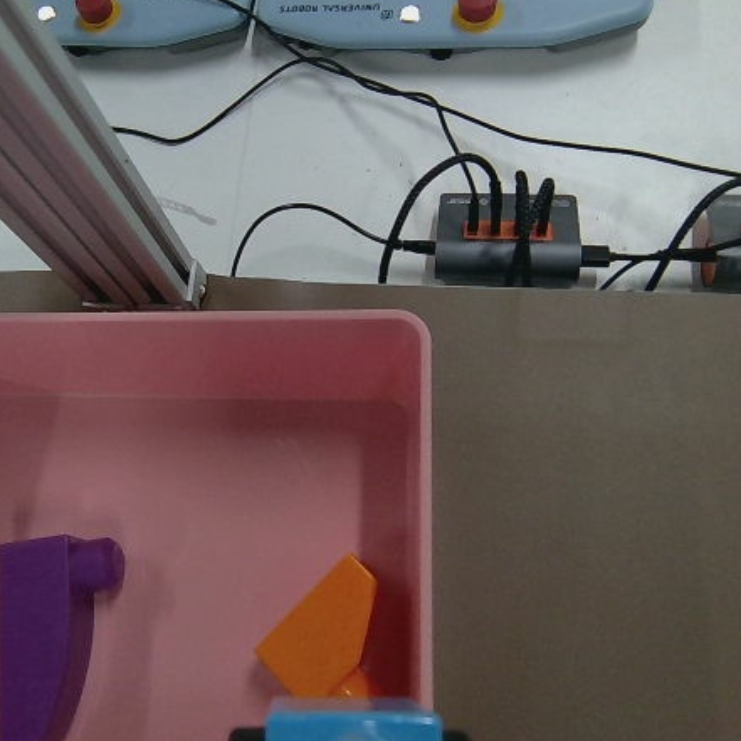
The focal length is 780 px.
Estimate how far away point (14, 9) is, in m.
0.250
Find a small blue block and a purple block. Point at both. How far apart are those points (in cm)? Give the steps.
Small blue block: at (304, 728), depth ~ 12.9 cm
Purple block: at (51, 577), depth ~ 38.2 cm
Gap across the image ~ 12.8 cm
Depth gap = 38.2 - 12.9 = 25.3 cm
Total distance = sqrt(gap across the image**2 + depth gap**2) = sqrt(12.8**2 + 25.3**2) = 28.4 cm
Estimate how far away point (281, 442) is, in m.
0.418
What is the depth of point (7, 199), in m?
0.338
